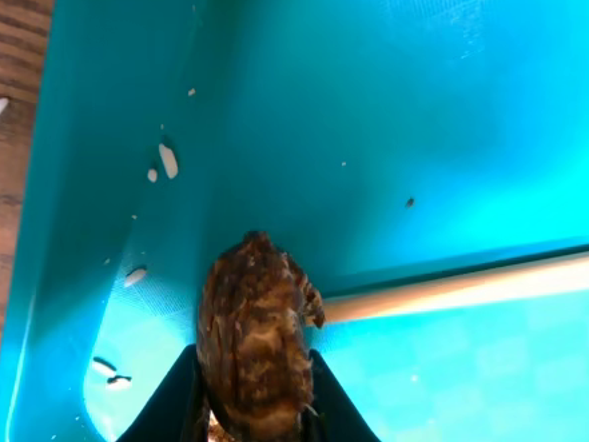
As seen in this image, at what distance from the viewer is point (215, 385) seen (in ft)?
0.243

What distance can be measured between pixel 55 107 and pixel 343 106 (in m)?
0.046

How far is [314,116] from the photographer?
75 millimetres

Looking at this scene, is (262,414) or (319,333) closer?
(262,414)

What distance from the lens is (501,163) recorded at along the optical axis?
84mm

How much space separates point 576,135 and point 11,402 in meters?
0.120

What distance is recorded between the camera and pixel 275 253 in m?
0.081

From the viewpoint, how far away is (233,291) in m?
0.076

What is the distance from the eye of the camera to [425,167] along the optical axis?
0.083 m

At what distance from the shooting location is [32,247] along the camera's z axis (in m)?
0.068

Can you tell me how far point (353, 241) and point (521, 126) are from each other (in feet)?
0.120

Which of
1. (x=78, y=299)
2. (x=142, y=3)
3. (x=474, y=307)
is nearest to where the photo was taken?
(x=142, y=3)

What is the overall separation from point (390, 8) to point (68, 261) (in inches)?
2.70

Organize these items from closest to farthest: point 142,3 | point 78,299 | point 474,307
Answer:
point 142,3
point 78,299
point 474,307

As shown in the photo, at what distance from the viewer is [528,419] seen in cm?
12.6

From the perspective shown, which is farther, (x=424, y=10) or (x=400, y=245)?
(x=400, y=245)

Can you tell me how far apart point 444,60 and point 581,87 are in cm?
2.5

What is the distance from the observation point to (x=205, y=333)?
0.258 ft

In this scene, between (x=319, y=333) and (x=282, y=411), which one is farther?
(x=319, y=333)

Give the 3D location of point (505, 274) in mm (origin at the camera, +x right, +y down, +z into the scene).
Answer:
(45, 11, 97)

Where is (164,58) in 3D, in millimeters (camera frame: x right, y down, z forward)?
(-20, -26, 66)

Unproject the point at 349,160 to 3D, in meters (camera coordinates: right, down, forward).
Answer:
(0.010, -0.011, 0.080)
